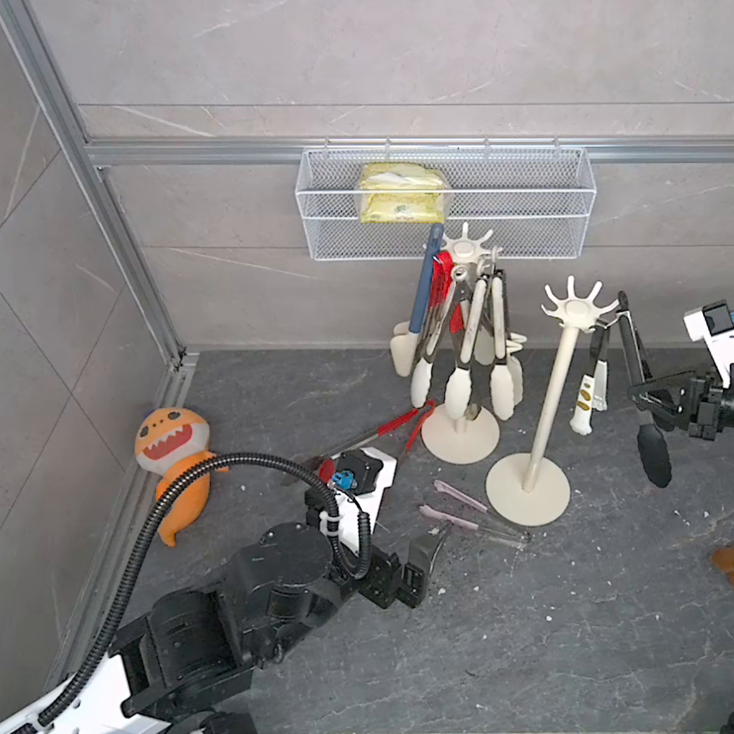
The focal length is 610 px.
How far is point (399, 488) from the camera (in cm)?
102.8
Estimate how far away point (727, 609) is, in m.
0.90
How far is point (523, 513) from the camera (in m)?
1.00
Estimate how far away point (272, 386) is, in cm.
117.5
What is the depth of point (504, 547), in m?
0.97
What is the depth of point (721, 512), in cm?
99.5
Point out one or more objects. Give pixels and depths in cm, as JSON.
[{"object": "pink tip small tongs", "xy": [499, 530], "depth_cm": 98.1}, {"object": "wide cream handle tongs", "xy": [501, 374], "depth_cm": 87.6}, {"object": "blue handle cream tongs", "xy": [405, 342], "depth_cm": 91.4}]
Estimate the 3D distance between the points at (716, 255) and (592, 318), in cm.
54.2
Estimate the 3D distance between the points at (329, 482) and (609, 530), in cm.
62.8
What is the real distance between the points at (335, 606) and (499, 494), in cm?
53.3
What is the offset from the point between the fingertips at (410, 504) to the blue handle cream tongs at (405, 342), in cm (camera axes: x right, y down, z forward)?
-1.8, -19.6, 27.7
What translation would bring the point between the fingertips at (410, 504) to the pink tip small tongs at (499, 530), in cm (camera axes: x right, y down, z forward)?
13.1, 10.0, 34.4
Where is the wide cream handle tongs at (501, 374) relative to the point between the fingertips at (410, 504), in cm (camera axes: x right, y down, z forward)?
12.2, -14.6, 23.8
